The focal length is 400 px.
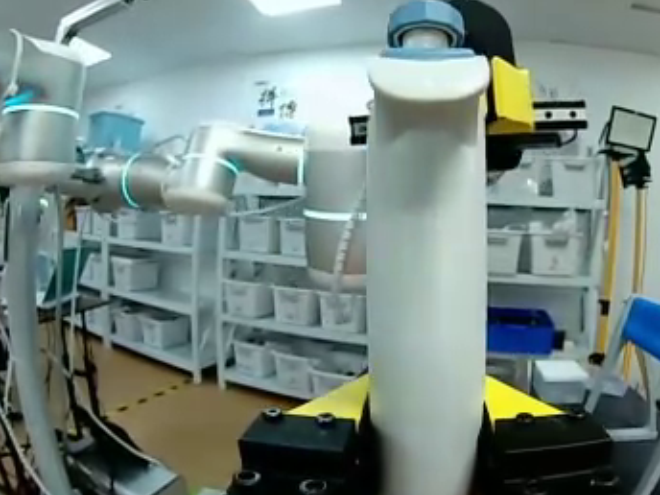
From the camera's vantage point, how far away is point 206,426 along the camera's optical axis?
6.885 feet

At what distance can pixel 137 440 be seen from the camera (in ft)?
5.93

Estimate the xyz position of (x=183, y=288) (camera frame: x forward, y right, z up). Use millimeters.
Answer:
(3460, -1331, -366)

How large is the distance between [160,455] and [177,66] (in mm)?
3433

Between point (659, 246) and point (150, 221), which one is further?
point (150, 221)

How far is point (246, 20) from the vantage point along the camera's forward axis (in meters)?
2.70

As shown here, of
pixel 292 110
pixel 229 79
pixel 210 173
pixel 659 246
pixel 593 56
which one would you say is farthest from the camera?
pixel 229 79

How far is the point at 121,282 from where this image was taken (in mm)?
3147

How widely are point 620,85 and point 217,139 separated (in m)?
2.78

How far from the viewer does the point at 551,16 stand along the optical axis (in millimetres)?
2026

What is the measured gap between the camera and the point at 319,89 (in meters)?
3.02

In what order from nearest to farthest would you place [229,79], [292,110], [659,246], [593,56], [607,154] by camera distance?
[607,154] < [659,246] < [593,56] < [292,110] < [229,79]

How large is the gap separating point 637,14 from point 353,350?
114.36 inches

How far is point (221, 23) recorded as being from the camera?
2.76 m

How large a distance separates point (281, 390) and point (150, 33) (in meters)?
2.98

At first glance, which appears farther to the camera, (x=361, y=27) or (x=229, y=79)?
(x=229, y=79)

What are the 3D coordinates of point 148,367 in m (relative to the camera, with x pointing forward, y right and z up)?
(2.933, -1.500, -0.941)

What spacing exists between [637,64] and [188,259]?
156.07 inches

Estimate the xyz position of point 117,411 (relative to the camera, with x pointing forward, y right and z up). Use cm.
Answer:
(208.4, -134.8, -97.2)

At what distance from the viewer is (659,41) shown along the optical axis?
6.044 feet

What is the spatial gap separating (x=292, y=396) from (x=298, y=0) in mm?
2554

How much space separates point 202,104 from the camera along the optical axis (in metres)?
3.47

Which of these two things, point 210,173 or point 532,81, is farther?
point 532,81
